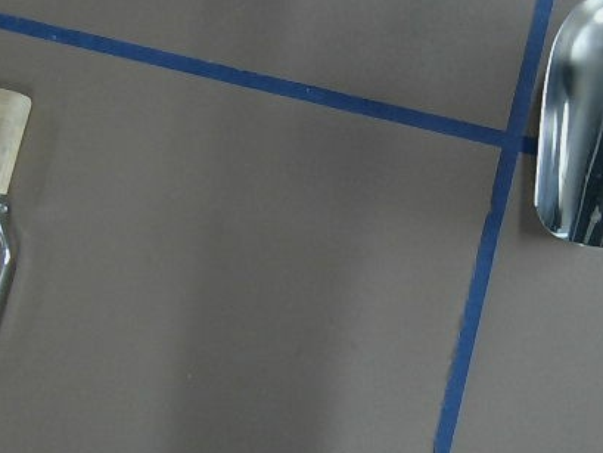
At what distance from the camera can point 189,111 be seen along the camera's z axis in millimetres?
415

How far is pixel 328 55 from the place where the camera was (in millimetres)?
406

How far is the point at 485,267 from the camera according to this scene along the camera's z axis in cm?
39.2

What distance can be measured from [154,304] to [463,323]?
0.596ft

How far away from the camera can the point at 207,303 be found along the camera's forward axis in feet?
1.348

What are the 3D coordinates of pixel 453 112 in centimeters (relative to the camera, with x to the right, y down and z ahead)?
(9.0, -6.7, 39.6)

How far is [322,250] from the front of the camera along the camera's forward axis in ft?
1.324

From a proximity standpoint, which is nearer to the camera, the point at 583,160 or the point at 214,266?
the point at 583,160

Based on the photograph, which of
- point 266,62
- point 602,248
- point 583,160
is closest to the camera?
point 583,160

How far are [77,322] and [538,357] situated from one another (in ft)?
0.885

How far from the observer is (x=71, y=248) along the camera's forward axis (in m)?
0.421

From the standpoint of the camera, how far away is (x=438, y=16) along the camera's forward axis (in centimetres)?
39.9

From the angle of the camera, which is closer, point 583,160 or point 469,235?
point 583,160

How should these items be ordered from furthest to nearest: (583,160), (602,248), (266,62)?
(266,62)
(602,248)
(583,160)

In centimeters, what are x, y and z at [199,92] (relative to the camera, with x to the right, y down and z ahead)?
(-6.2, -8.2, 41.5)

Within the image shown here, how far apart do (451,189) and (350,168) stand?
61 millimetres

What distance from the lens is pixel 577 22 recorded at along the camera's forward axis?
0.351 m

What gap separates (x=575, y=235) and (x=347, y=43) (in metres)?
0.174

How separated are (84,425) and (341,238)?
0.606 feet

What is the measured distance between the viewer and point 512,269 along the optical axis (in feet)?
1.280

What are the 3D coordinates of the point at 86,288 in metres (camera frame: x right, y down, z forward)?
(-0.127, 0.036, 0.419)

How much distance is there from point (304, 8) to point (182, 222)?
149 mm

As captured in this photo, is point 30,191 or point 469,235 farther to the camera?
point 30,191
